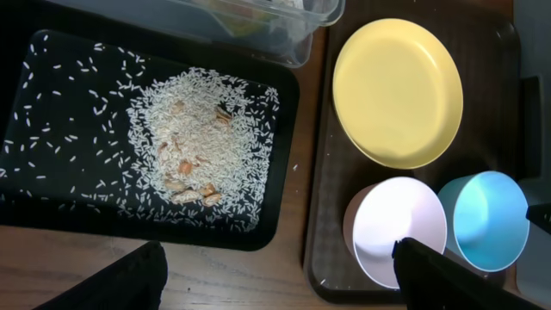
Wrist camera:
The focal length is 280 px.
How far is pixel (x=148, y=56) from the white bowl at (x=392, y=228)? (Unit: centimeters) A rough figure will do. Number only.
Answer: 34
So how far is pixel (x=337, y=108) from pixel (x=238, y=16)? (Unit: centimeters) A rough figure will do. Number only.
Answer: 14
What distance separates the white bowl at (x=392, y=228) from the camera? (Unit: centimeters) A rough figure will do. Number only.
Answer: 35
